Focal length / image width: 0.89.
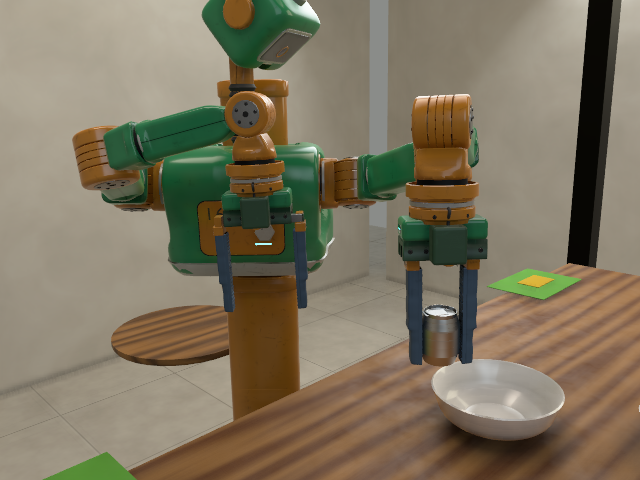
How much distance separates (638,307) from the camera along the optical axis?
3.705 feet

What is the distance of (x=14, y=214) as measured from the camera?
2.332 meters

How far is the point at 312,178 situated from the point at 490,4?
8.464ft

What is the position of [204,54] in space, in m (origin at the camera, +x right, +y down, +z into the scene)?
(-0.567, -0.911, 2.823)

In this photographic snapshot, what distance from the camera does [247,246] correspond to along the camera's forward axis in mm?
908

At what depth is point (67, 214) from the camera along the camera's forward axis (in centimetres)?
248.0

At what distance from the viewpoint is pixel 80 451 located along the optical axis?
199.8 cm

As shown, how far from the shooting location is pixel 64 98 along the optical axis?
94.42 inches

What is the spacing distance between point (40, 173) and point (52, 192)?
0.092m

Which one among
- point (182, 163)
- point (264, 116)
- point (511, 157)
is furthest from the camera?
point (511, 157)

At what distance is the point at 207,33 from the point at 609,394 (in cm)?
254.7

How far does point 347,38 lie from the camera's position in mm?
3484

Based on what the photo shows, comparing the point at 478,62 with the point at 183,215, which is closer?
the point at 183,215

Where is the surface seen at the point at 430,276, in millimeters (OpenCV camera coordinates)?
(692, 229, 3599)

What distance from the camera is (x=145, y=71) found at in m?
2.626

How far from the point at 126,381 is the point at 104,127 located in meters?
2.037

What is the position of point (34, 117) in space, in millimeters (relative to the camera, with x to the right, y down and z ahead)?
(-1157, -496, 2329)

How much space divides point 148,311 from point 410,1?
228.2 centimetres

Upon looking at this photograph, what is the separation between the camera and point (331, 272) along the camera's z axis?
145.85 inches

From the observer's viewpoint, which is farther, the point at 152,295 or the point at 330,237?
the point at 152,295

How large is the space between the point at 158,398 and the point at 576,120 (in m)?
2.315

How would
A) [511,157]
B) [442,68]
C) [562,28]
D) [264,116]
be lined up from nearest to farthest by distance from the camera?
[264,116] → [562,28] → [511,157] → [442,68]

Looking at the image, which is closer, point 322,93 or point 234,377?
point 234,377
